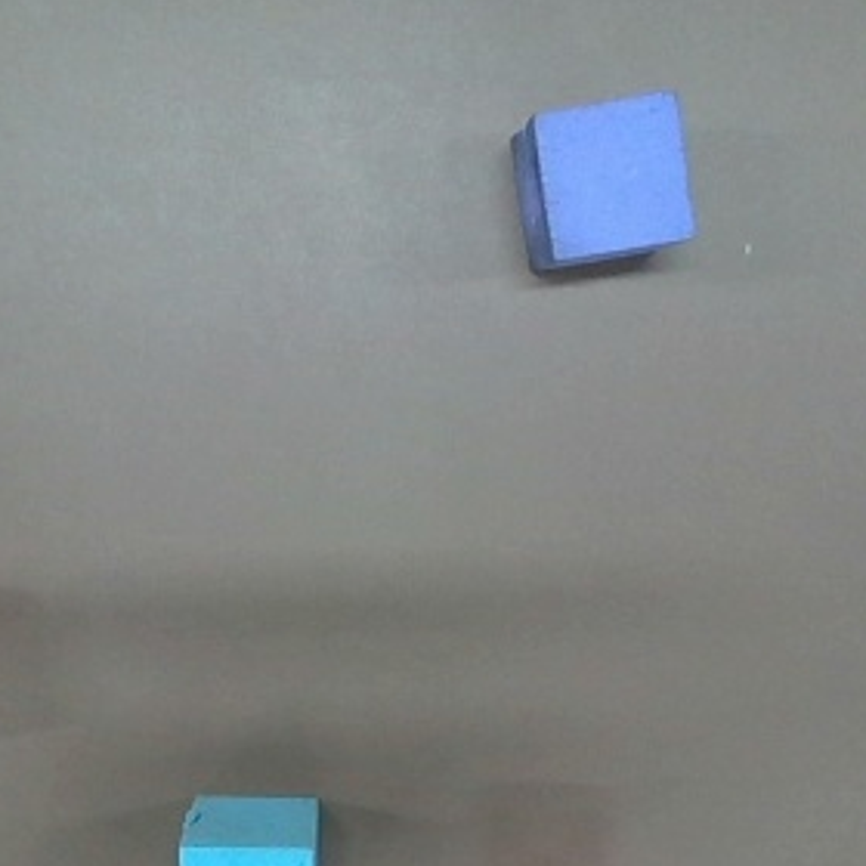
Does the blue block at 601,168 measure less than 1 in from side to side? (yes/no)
no

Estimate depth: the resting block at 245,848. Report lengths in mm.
513 mm

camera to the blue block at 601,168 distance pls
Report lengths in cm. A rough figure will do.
48 cm

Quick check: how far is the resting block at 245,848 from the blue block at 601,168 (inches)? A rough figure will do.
13 in

